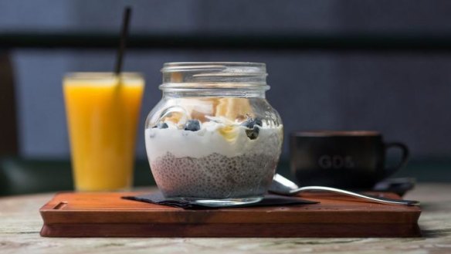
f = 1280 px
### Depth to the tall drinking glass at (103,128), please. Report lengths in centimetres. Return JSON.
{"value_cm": 131.7}

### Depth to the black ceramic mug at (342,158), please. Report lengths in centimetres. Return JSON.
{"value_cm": 108.7}

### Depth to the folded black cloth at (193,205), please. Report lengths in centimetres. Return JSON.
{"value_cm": 90.6}

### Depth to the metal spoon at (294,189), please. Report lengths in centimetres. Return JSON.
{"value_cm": 102.0}

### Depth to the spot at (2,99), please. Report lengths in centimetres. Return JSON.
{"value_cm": 157.9}

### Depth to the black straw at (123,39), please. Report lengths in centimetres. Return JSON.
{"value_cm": 123.7}

